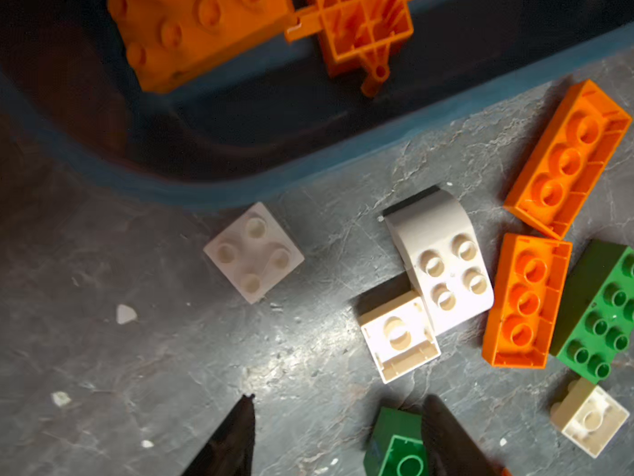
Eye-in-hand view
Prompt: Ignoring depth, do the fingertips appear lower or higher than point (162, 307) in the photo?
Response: lower

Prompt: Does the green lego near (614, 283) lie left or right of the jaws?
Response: right

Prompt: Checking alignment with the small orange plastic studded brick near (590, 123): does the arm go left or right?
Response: right

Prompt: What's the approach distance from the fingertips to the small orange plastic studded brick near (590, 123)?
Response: 9.3cm

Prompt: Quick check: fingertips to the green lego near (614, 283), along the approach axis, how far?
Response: 6.4cm

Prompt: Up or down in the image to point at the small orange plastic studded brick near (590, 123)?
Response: up

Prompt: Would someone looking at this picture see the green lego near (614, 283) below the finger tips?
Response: no

